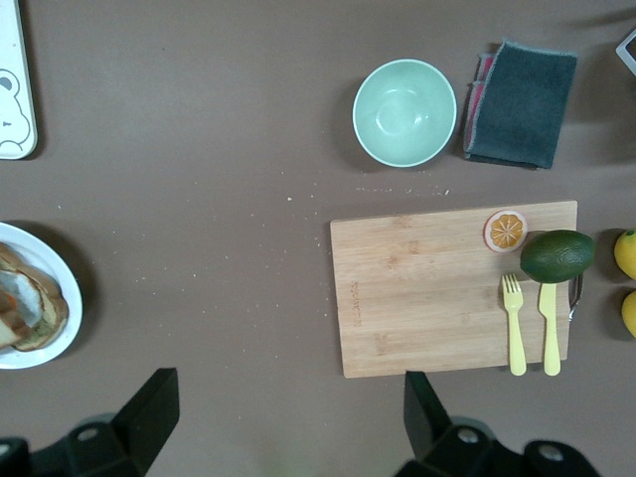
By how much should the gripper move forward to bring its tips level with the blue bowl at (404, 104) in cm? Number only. 34
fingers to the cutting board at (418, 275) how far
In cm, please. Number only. 39
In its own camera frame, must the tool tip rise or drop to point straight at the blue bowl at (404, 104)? up
